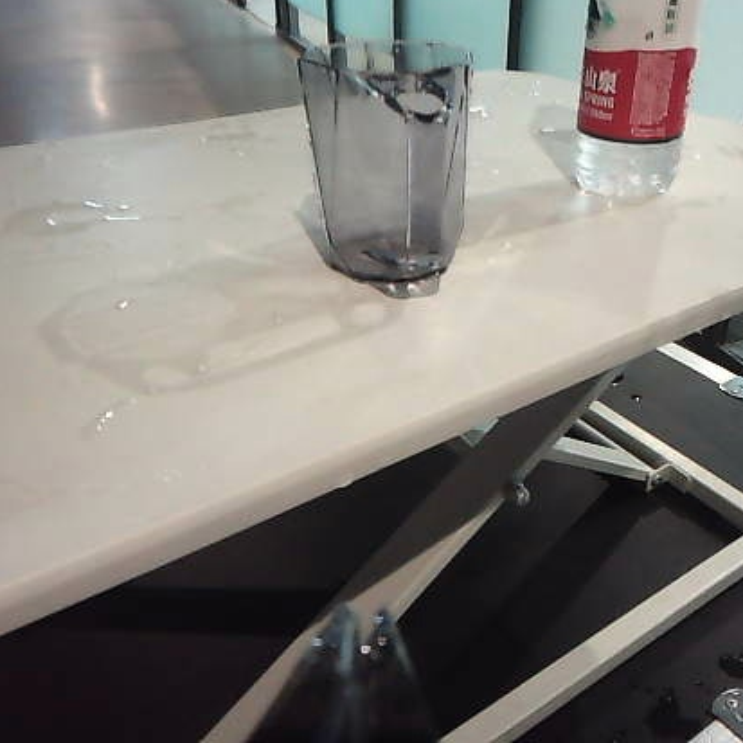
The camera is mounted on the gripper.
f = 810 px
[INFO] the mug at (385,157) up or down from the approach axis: Down.
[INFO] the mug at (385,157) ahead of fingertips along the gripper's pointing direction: 277 millimetres.
